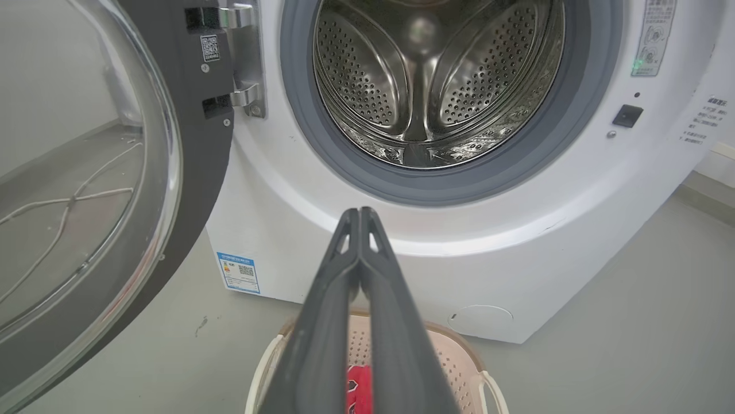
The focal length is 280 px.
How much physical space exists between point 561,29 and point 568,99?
85 millimetres

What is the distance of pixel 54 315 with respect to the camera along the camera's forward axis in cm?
19.5

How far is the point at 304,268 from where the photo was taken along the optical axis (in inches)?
19.53

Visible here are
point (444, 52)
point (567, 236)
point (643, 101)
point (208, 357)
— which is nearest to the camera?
point (643, 101)

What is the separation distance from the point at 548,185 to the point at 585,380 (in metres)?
0.464

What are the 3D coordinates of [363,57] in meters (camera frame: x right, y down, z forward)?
(-0.003, -0.330, 0.658)

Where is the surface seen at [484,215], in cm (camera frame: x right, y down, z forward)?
(16.9, 2.3, 39.9)

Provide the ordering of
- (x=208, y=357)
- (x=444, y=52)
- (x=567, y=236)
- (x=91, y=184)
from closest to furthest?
(x=91, y=184) → (x=567, y=236) → (x=208, y=357) → (x=444, y=52)

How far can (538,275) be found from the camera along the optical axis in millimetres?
429

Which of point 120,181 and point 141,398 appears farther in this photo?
point 141,398

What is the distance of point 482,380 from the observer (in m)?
0.389

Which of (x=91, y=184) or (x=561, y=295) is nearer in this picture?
(x=91, y=184)

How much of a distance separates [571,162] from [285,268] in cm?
45.7

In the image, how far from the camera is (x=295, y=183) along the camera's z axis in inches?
16.04

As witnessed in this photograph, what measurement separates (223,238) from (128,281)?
0.981ft

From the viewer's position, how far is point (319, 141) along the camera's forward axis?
1.187ft

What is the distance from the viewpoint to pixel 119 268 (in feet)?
0.669

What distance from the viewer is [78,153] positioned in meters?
0.202

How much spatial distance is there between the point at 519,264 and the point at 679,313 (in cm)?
66.2

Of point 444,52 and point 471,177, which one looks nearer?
point 471,177

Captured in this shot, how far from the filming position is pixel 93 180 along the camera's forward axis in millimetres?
218

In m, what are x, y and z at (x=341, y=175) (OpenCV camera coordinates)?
(-0.032, -0.032, 0.388)

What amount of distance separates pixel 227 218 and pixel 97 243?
0.686 ft
